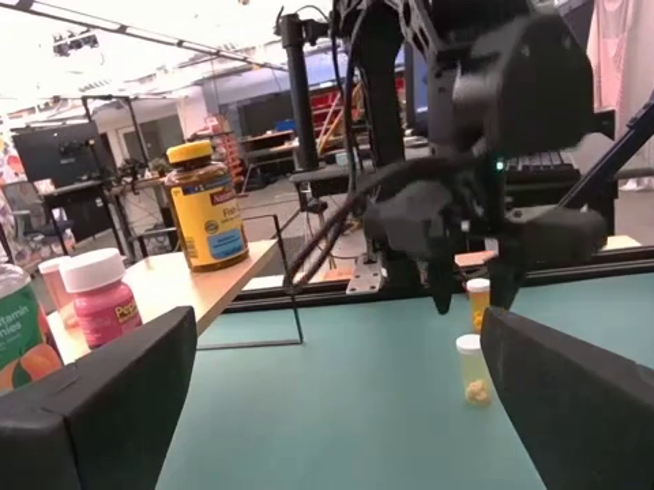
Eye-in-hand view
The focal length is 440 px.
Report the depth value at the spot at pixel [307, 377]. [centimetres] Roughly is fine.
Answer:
53
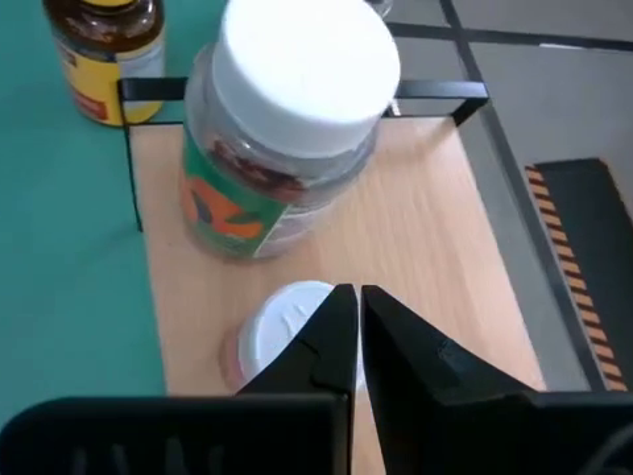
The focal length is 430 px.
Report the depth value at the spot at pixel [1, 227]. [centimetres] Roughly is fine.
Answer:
31
